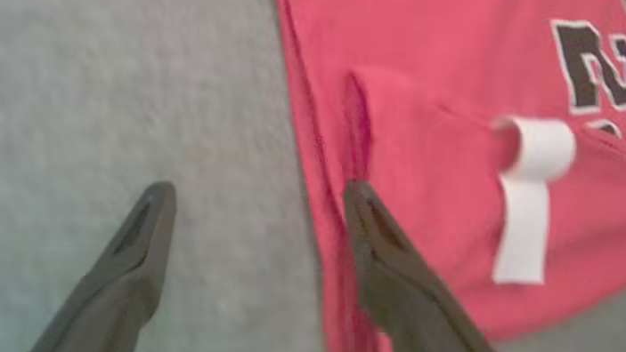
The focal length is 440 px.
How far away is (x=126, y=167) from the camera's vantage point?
0.340 ft

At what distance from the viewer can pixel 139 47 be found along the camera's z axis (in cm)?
11.0

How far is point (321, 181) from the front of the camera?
131mm

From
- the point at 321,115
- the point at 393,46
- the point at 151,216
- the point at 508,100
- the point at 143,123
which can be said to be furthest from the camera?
the point at 508,100

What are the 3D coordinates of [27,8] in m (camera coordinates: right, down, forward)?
(-0.069, -0.041, 0.096)

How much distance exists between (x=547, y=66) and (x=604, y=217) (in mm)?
69

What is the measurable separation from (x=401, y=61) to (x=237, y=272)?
0.296 feet

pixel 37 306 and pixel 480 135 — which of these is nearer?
pixel 37 306

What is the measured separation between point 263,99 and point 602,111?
171 mm

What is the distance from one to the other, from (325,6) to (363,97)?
0.034 metres

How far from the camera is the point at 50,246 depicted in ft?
0.303

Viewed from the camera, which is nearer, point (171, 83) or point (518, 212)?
point (171, 83)

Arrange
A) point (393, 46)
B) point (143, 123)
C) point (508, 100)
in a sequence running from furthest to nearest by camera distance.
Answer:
point (508, 100), point (393, 46), point (143, 123)

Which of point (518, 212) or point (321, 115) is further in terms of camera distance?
point (518, 212)

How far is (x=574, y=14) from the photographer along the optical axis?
0.219 meters

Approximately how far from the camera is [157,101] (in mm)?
110

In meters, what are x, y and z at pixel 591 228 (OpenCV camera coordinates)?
(0.115, 0.022, 0.195)

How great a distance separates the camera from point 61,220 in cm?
9.4

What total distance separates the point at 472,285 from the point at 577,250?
0.070 m

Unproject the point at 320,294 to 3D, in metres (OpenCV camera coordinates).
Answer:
(0.002, 0.035, 0.131)

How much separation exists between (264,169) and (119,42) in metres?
0.052

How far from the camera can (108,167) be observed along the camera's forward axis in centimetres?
10.1

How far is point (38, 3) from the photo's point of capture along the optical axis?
98 mm
